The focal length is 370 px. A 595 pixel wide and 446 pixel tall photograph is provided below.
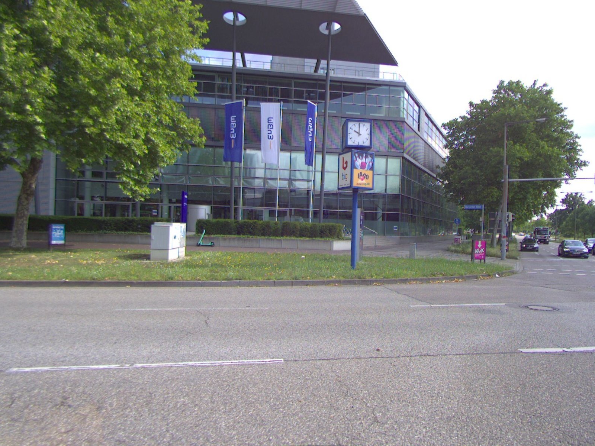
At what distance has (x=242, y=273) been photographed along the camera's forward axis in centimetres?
1314

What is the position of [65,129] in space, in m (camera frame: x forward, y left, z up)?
(12.39, 7.56, 2.92)

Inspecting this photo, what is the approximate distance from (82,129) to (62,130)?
553 mm

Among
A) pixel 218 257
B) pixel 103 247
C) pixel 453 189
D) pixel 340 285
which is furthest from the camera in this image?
pixel 453 189

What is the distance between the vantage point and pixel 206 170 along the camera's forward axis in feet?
126

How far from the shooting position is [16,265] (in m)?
14.4

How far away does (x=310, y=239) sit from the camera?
87.5 feet

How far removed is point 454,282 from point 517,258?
57.7 ft

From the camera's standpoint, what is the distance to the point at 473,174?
3247 centimetres

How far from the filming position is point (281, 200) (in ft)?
128

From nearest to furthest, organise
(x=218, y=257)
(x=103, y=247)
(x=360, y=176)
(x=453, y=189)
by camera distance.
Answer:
(x=360, y=176)
(x=218, y=257)
(x=103, y=247)
(x=453, y=189)

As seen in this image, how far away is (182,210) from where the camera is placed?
38.1m

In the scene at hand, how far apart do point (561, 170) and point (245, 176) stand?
26.3m

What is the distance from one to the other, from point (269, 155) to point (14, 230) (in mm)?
22058

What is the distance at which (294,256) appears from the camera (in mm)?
22950

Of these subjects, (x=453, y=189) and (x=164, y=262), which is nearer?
(x=164, y=262)

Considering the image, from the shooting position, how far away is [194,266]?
16.2 m

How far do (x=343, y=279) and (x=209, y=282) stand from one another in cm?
431

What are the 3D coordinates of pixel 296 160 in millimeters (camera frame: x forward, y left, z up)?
(39260, 72, 6445)

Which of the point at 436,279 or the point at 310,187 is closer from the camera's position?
the point at 436,279

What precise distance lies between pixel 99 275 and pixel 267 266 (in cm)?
627

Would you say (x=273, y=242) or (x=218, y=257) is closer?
(x=218, y=257)

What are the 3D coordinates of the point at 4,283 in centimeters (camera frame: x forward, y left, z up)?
(1073, 824, -163)
